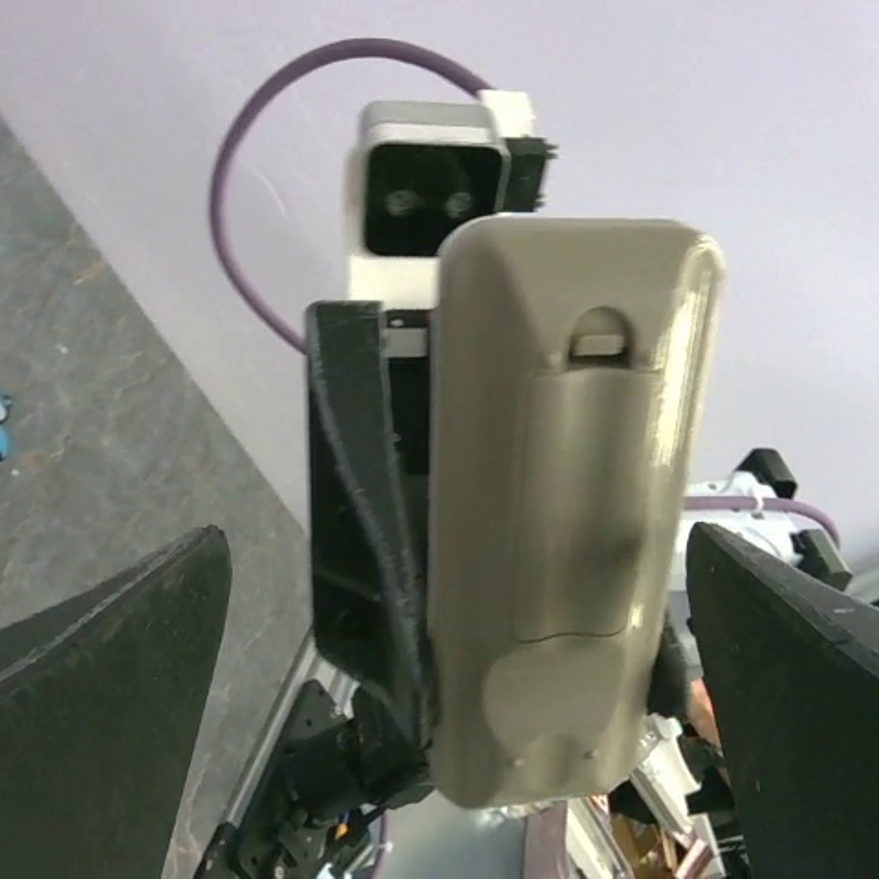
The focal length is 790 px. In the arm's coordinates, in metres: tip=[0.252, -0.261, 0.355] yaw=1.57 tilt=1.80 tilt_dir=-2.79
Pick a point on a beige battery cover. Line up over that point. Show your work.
Beige battery cover: at (574, 319)
Spot straight below the gripper: (454, 540)
Gap right in the picture ≈ -0.024 m, after correcting for the viewing angle (in raw pixels, the point is right of the landing spot)
Gap up in the picture ≈ 0.000 m
Picture right, in the arm's axes = (cos(yaw), sin(yaw)) = (cos(1.57), sin(1.57)) = (0.001, 1.000)
Picture up, in the arm's axes = (-sin(yaw), cos(yaw)) = (-1.000, 0.001)
Move = gap right × picture right + gap up × picture up = -0.024 × (0.001, 1.000) + 0.000 × (-1.000, 0.001) = (0.000, -0.024) m
New position = tip + move = (0.252, -0.261) + (0.000, -0.024) = (0.252, -0.285) m
Distance to move = √(0.000² + (-0.024)²) = 0.024 m
Lined up to begin with (within 0.02 m)? 0.024 ≥ 0.02, so no
